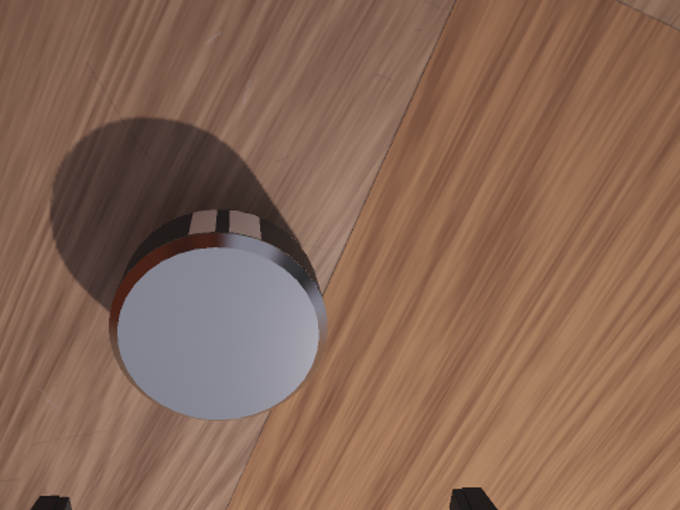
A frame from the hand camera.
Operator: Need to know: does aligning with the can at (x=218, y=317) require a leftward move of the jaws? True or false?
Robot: True
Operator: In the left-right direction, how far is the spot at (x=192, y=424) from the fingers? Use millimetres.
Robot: Left 34 mm
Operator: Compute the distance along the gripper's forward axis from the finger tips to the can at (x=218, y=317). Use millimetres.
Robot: 117 mm
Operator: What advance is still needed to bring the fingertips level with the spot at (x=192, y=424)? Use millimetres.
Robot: 151 mm
